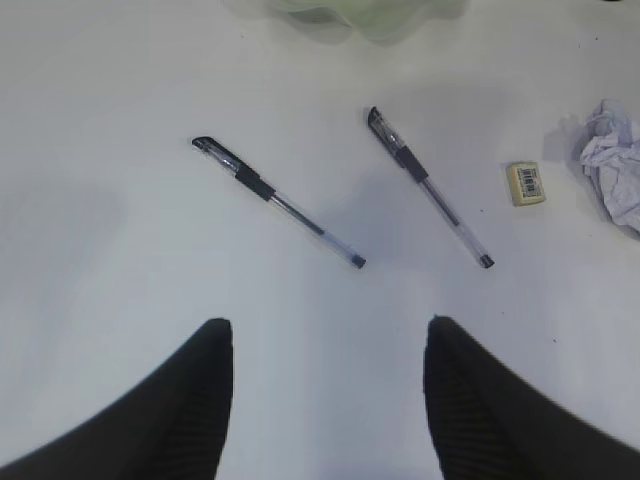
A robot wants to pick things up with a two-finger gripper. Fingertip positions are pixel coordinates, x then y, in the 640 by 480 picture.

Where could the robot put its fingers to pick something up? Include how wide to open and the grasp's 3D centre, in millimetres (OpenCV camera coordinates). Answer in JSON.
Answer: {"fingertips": [[497, 188], [547, 183]], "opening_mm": 43, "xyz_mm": [161, -30, 393]}

